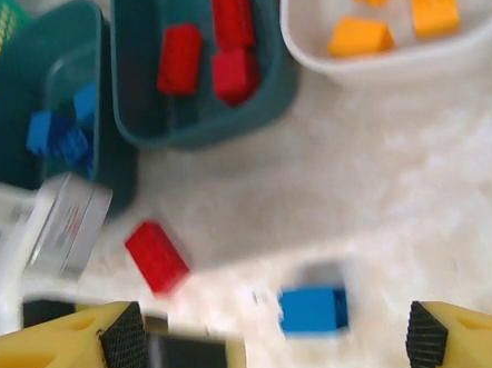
Drawing a vertical line through the blue lego located at (314, 309), how many of the orange brick located at (435, 13) and the blue lego located at (314, 309) lie strictly to its left in the picture: none or one?
none
If someone at the camera is told to take the leftmost of the two, which do they pick, the blue lego located at (314, 309) or the orange brick located at (435, 13)?
the blue lego
